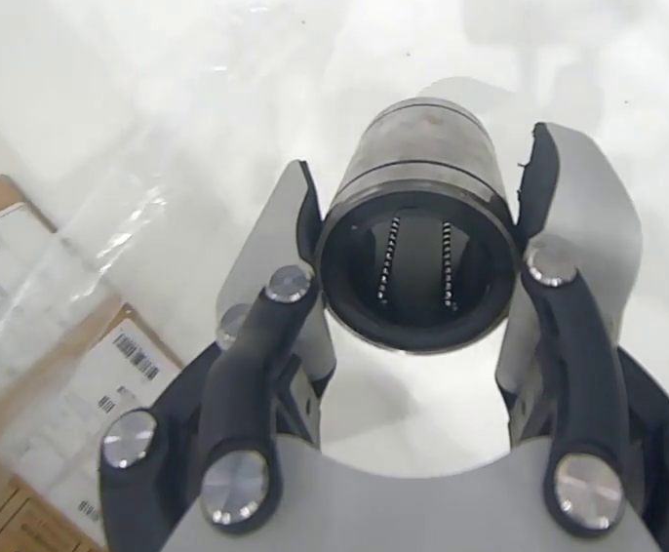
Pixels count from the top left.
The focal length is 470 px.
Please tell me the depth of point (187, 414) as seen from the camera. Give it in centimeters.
8.7
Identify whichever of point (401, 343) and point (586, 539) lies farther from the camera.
point (401, 343)
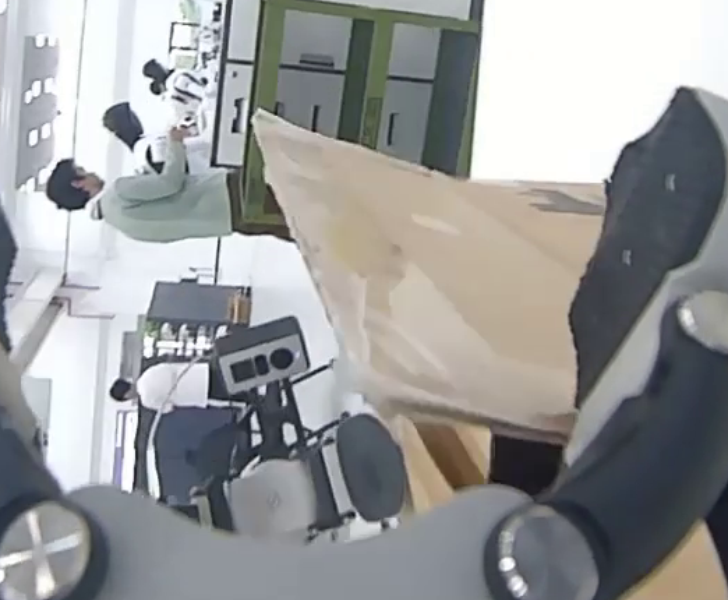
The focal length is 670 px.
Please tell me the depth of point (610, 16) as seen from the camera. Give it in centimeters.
49.4
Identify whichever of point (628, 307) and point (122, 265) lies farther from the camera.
point (122, 265)
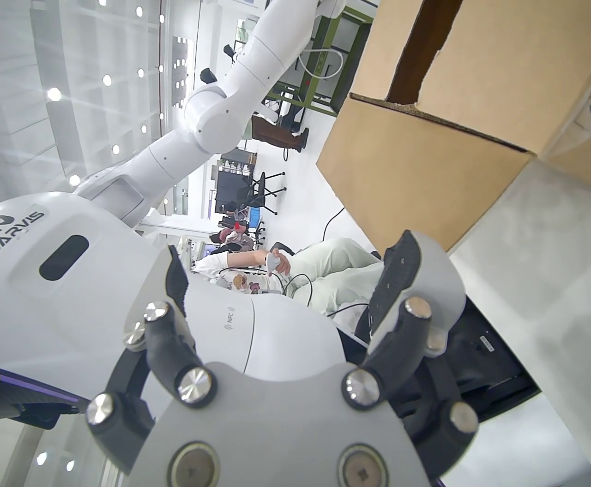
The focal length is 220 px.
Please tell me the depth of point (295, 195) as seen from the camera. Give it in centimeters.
322.5
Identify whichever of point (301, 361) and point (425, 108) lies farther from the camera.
point (301, 361)
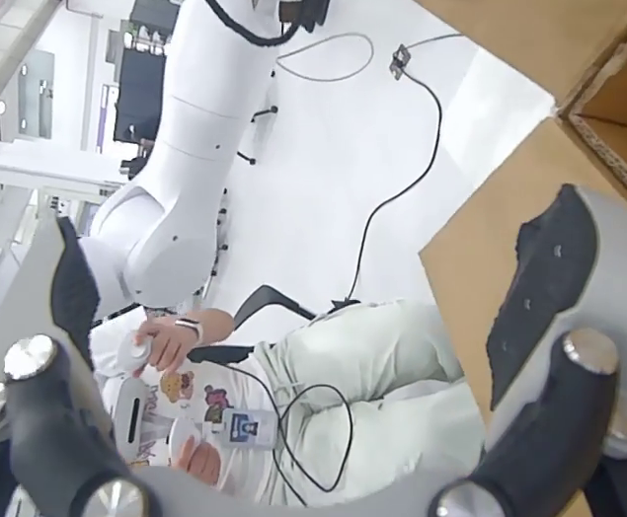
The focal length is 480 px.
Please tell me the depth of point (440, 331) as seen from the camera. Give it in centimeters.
89.9
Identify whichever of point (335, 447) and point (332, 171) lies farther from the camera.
point (332, 171)
